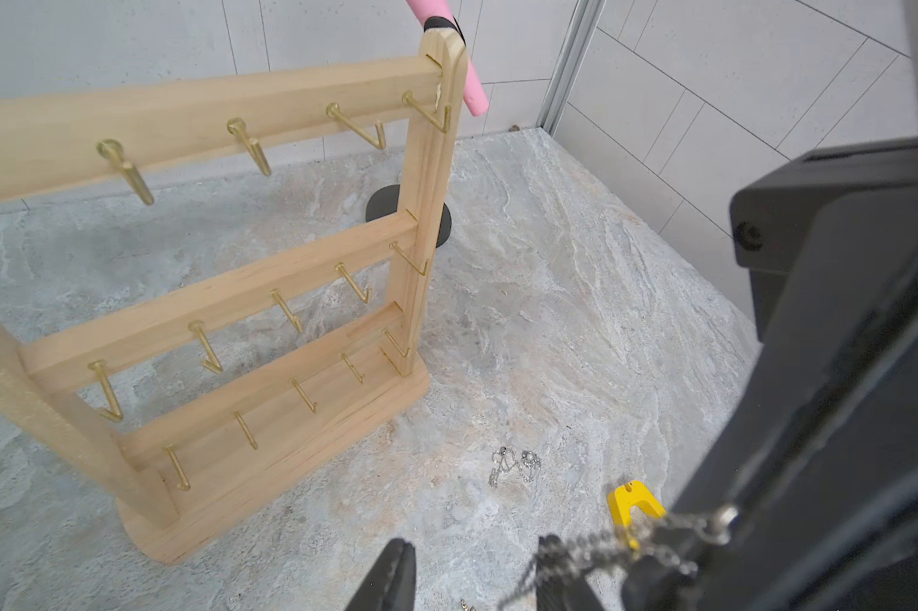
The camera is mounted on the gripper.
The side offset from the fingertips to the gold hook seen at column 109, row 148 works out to 11.6 centimeters left.
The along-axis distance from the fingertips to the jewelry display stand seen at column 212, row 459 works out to 16.3 centimeters.
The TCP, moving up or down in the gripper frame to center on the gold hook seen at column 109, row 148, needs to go 7.7 centimeters up.
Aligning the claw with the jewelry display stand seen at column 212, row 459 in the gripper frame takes 19.9 centimeters left and 13.5 centimeters down.
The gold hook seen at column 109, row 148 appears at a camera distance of 12.7 centimeters.
